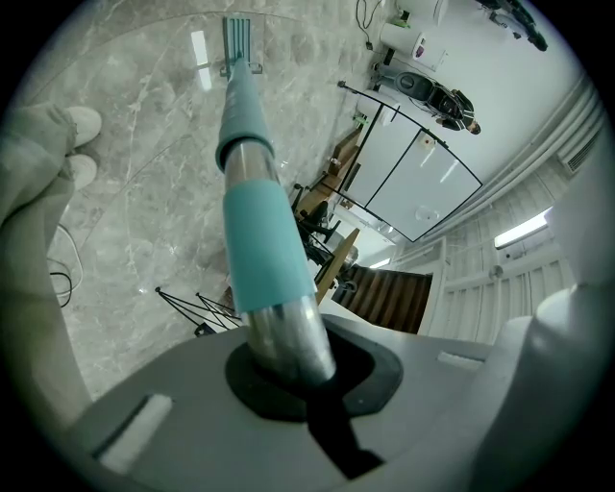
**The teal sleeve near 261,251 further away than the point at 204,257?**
no

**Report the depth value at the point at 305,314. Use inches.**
2.8 in

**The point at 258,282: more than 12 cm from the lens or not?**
no

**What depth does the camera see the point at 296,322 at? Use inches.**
2.7 in

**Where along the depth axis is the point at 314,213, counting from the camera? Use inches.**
55.2 in

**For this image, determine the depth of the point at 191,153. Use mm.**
417 mm

